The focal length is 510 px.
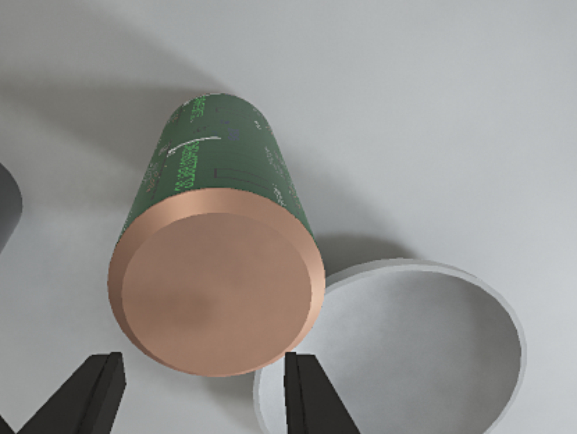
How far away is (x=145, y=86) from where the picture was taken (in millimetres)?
229

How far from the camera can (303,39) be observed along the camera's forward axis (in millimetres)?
230

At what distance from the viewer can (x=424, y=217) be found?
0.887ft

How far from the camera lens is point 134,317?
120mm

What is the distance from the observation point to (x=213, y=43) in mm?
226

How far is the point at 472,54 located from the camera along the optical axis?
9.52 inches

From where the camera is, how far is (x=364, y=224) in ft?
0.878

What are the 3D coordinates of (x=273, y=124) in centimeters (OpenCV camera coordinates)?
(-0.7, -4.2, 24.2)

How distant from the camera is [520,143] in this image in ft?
0.857

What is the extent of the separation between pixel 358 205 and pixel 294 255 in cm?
14.9

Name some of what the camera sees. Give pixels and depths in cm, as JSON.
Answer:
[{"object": "can", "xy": [216, 246], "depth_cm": 11.5}, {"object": "bowl", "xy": [409, 362], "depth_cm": 30.1}]

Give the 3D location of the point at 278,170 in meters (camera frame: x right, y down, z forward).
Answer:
(-0.003, -0.013, 0.152)

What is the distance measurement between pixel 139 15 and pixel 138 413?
21.8 cm
